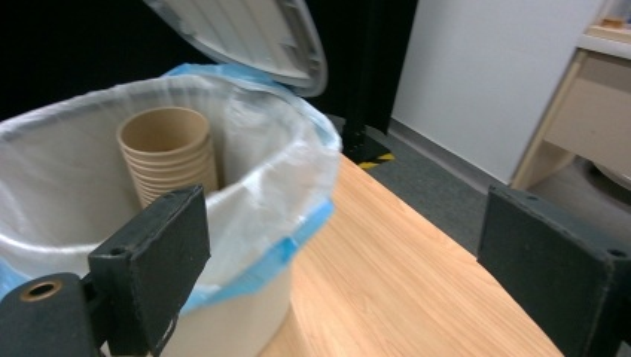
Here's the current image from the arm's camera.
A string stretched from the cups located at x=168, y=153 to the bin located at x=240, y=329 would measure 162 mm.
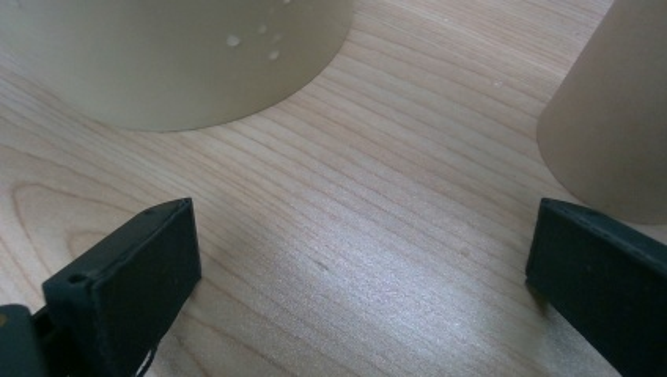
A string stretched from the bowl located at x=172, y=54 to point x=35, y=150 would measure 69 mm.
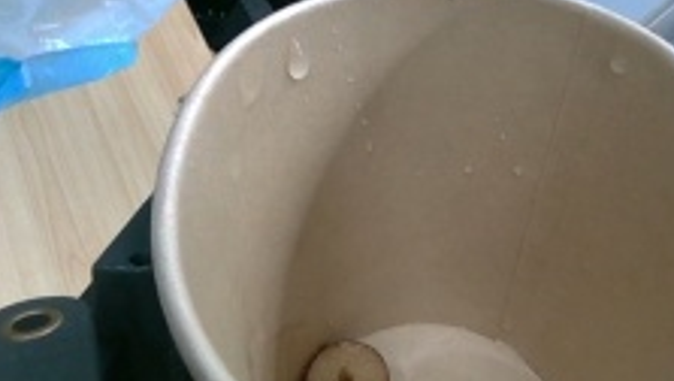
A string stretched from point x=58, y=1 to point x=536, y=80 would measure 160 mm.
